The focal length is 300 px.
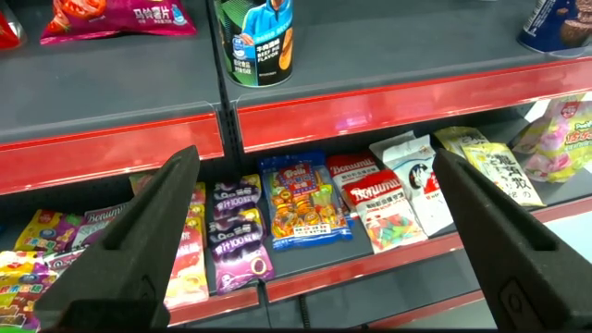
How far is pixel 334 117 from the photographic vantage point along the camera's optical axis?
0.912 feet

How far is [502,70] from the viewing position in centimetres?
30.3

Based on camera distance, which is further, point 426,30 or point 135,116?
point 426,30

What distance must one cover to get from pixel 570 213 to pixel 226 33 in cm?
90.8

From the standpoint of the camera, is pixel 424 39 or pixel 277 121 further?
pixel 424 39

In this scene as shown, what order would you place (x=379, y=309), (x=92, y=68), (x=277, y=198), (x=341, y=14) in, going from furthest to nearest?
(x=379, y=309) → (x=277, y=198) → (x=341, y=14) → (x=92, y=68)

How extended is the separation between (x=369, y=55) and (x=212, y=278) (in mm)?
474

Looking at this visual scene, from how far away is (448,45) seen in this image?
1.107ft

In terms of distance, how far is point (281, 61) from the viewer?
10.54 inches

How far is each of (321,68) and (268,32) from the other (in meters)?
0.075

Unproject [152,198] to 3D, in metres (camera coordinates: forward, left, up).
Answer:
(0.096, 0.046, -0.008)

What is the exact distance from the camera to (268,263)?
58.2 centimetres

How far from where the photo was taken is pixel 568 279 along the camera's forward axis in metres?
0.072

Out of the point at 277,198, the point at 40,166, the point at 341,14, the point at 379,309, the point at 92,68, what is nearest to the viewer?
the point at 40,166

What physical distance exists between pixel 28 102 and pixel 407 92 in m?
0.346

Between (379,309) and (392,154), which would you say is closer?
(392,154)

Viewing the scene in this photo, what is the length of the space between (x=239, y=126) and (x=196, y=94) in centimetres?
5.1

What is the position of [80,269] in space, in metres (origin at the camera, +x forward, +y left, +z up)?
(0.071, 0.052, -0.023)

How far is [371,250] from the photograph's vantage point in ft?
2.035

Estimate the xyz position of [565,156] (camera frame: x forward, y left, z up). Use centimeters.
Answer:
(70.6, -62.7, 4.0)

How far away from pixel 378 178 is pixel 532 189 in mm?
379

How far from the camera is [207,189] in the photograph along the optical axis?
699 millimetres

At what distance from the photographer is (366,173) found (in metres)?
0.709
